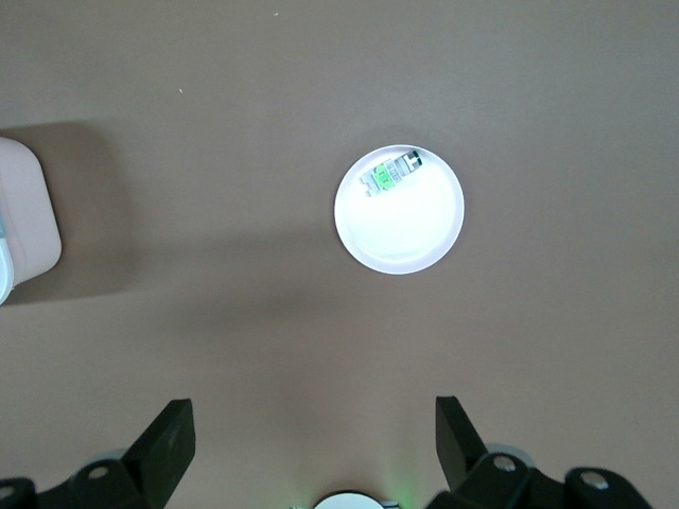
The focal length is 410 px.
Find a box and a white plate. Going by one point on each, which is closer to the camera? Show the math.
Box: at (23, 217), depth ≈ 52.8 cm
White plate: at (400, 228), depth ≈ 60.5 cm
Compare the depths: 52.8 < 60.5
Closer to the camera: box
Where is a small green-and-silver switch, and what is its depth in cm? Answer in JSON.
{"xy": [389, 175], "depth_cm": 56.2}
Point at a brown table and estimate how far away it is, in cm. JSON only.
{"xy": [213, 128], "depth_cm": 57.8}
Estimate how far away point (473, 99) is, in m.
0.56
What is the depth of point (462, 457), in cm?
11.5
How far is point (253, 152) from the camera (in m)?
0.58
